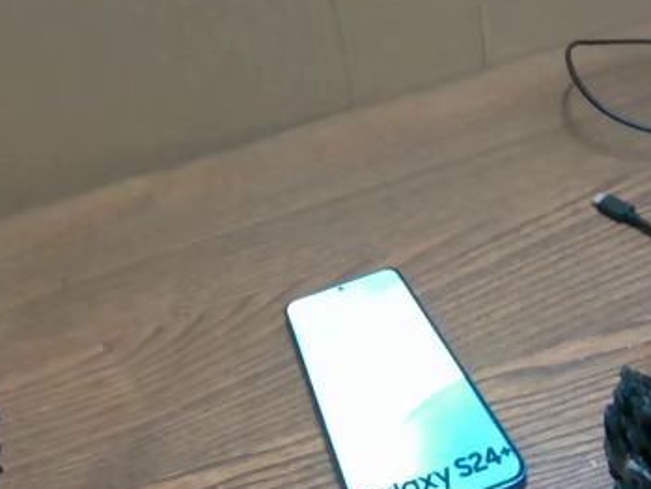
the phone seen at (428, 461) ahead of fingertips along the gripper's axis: 11.3 cm
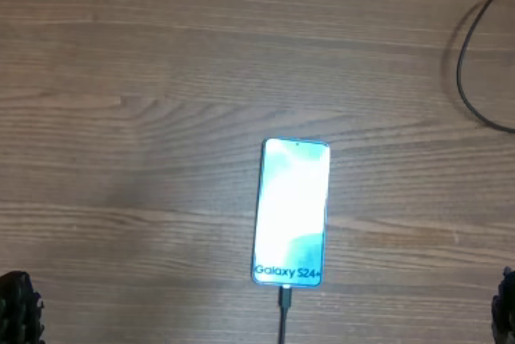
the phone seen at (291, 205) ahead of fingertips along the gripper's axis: 34.2 cm
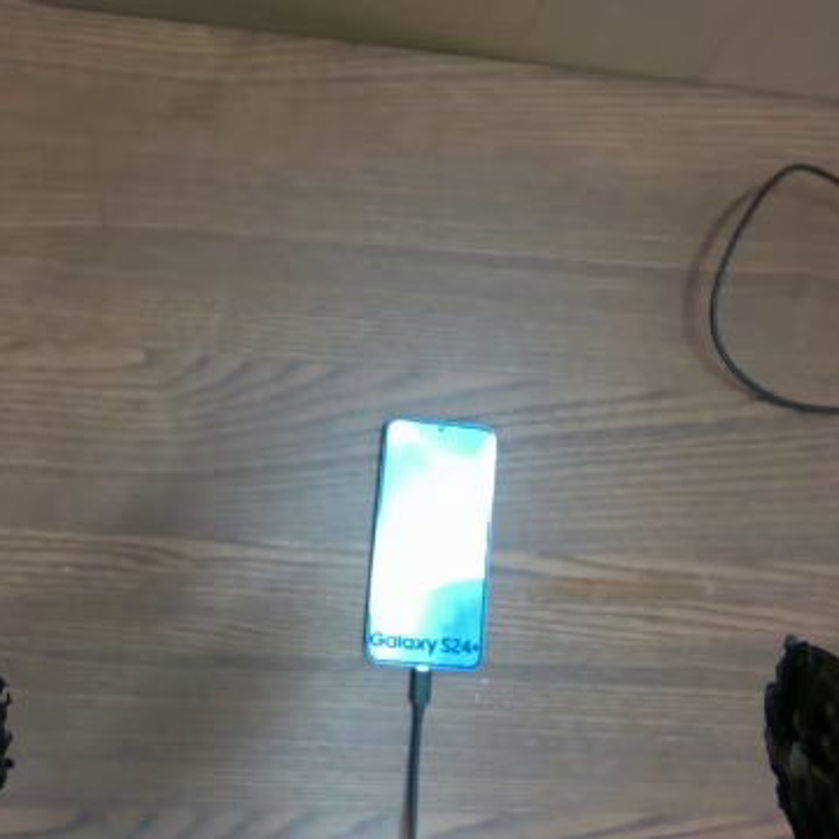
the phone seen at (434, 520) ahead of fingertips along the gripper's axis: 34.7 cm
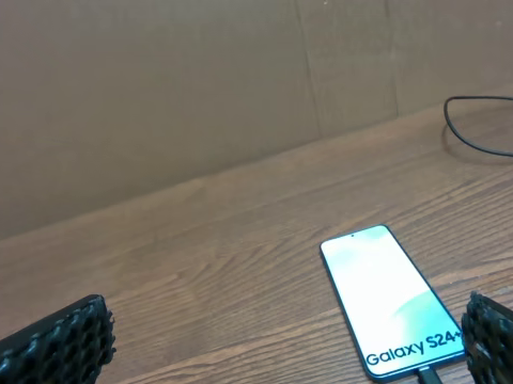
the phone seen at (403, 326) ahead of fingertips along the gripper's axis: 12.0 cm
